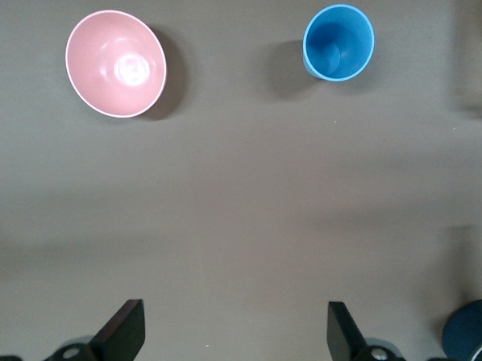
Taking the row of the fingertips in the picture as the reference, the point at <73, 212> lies above it.
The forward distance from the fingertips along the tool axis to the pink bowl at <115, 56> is 12 inches.
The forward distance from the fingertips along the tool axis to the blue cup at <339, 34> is 12 inches.
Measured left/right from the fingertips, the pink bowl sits 8 inches to the left.
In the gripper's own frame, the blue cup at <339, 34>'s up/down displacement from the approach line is 10 inches up.
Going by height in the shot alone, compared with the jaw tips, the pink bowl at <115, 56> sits higher.
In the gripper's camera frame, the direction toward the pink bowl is up.
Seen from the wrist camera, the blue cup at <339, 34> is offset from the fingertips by 5 inches to the right.
